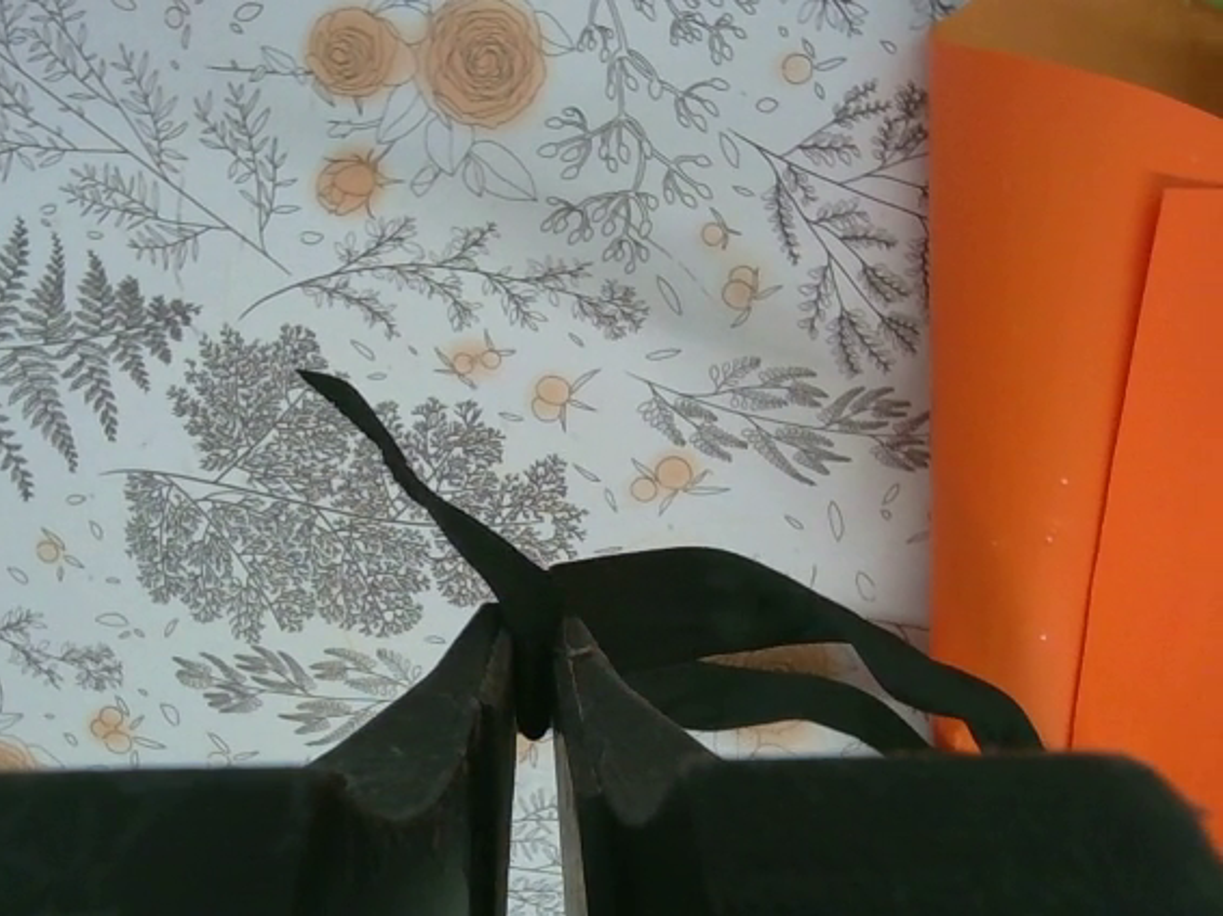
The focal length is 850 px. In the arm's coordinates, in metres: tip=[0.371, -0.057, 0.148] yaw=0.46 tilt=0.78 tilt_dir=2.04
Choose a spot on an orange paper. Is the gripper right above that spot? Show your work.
Orange paper: at (1077, 109)
Spot straight below the gripper: (538, 539)
Offset right in the picture ≈ 0.131 m
Offset up in the picture ≈ 0.113 m
Picture right, in the arm's axes = (cos(yaw), sin(yaw)) = (cos(0.46), sin(0.46)) = (0.896, 0.444)
Picture up, in the arm's axes = (-sin(yaw), cos(yaw)) = (-0.444, 0.896)
Move = offset right × picture right + offset up × picture up = 0.131 × (0.896, 0.444) + 0.113 × (-0.444, 0.896) = (0.067, 0.159) m
Target = tip + move = (0.371, -0.057) + (0.067, 0.159) = (0.438, 0.102) m
Distance to move = √(0.067² + 0.159²) = 0.173 m
Lined up (within 0.02 m)? 0.173 ≥ 0.02, so no
